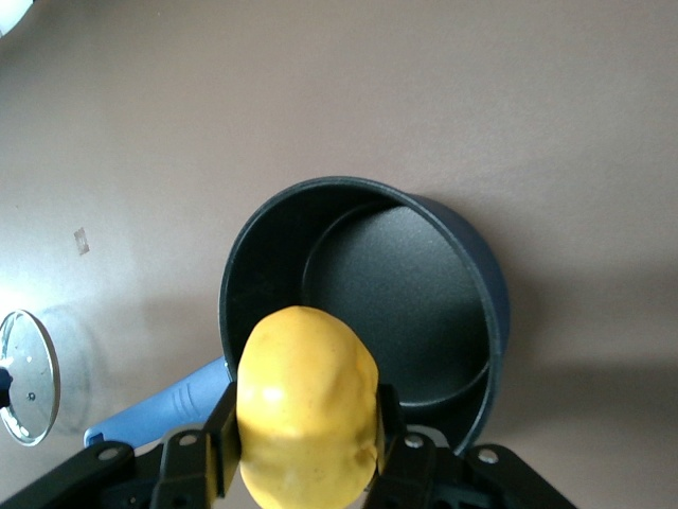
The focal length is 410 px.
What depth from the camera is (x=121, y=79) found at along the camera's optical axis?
427 millimetres

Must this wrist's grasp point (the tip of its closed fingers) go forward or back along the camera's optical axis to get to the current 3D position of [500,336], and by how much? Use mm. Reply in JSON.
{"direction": "forward", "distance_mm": 24}

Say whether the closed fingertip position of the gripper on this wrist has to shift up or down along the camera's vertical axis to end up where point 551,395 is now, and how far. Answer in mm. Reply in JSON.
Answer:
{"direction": "down", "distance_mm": 25}

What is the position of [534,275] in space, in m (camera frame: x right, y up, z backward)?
(0.117, -0.012, -0.249)

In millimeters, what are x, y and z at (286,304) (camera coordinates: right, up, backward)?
(-43, -38, -317)

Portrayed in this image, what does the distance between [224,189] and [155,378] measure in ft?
0.737

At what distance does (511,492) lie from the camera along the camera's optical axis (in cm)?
9.4

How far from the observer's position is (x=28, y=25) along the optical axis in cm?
50.8

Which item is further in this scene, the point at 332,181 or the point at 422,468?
the point at 332,181

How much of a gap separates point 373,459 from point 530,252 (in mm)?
167

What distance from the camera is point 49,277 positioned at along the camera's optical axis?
534 mm

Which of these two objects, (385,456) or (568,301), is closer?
(385,456)

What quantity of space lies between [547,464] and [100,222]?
48.6 centimetres

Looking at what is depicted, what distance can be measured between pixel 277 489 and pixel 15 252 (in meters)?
0.628

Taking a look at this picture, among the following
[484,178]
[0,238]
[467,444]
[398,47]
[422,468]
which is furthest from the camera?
[0,238]

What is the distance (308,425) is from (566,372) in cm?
18.8

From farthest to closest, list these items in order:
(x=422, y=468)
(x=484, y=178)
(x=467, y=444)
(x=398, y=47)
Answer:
(x=398, y=47), (x=484, y=178), (x=467, y=444), (x=422, y=468)

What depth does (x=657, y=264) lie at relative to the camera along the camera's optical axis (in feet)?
0.717

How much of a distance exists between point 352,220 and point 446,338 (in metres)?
0.107

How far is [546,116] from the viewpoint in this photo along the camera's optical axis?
23.9 cm

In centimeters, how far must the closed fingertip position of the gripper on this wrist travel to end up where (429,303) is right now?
13.9

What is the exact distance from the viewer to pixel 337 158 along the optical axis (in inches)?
12.18

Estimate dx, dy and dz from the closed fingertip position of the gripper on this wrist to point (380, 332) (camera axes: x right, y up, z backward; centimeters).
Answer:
(3.9, 0.4, -13.7)

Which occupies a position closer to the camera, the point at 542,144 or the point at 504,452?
the point at 504,452

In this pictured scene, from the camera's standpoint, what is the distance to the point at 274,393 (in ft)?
0.425

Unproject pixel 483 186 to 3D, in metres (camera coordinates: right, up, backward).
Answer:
(0.090, 0.044, -0.259)

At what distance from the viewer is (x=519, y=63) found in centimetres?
24.4
